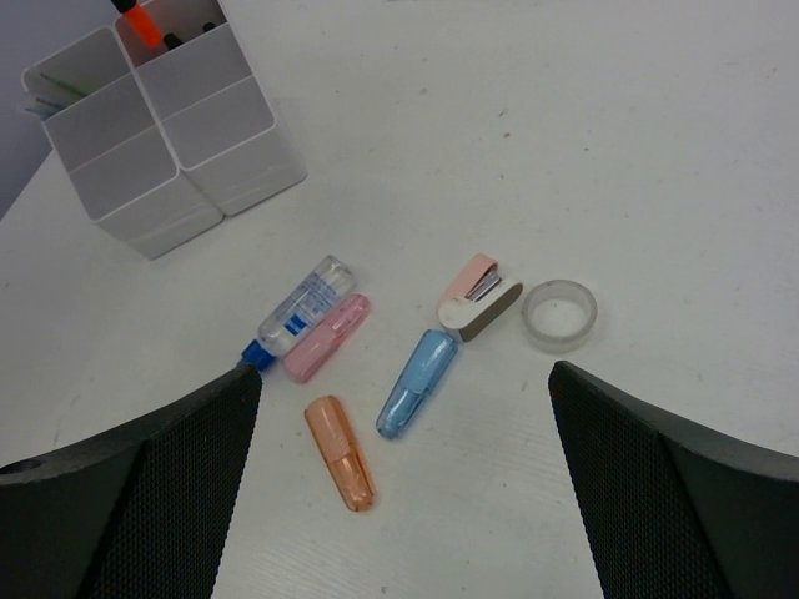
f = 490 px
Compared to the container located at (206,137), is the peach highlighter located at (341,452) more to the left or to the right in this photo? right
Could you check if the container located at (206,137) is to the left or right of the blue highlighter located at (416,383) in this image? left
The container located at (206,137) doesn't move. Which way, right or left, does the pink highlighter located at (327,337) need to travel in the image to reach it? left
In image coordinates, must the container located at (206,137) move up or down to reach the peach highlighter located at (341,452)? down
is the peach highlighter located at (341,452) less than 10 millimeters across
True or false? false
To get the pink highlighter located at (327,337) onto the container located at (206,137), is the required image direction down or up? up
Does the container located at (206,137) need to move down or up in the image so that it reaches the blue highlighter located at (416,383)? down
